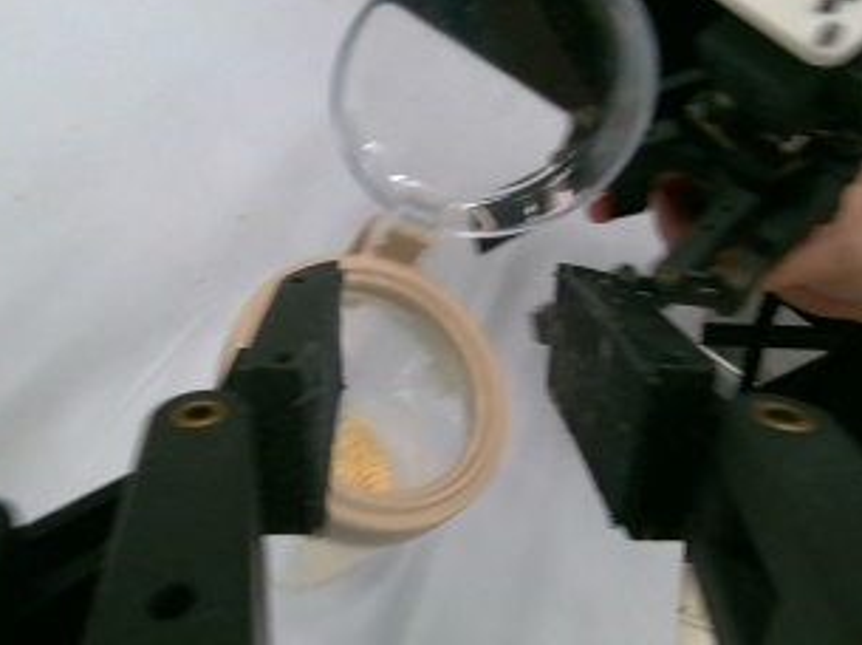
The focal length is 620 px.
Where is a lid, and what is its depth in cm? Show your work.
Location: (493, 91)
Opposite edges: (332, 101), (654, 101)
Size in the image = 654 - 332 = 322 px
Real size ~ 8.0 cm
Distance = focal length * real size / size in the image = 620 * 8.0 / 322 = 15.4 cm
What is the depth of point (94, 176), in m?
0.269
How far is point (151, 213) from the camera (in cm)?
27.0
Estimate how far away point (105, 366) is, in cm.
22.9
